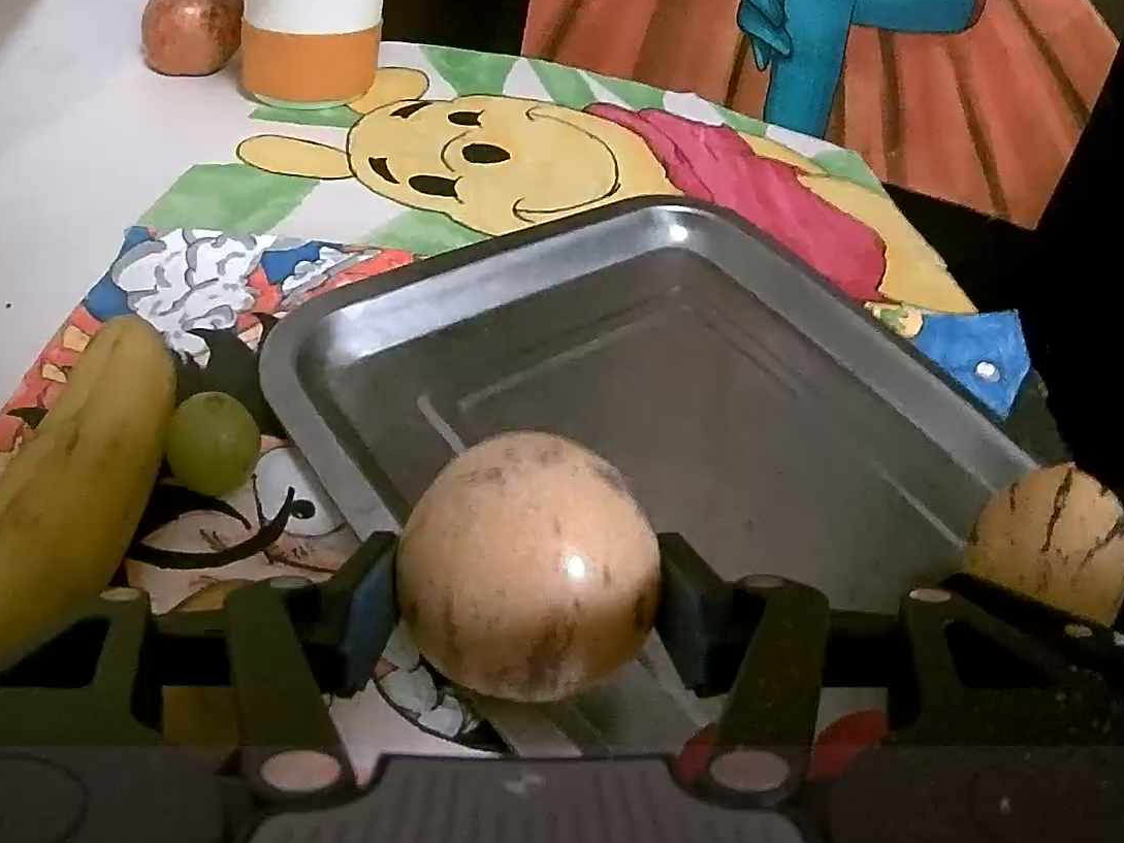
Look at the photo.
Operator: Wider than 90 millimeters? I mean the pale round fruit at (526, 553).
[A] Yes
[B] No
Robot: [B] No
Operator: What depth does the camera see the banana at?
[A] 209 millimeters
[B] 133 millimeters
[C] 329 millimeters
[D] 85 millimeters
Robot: [B] 133 millimeters
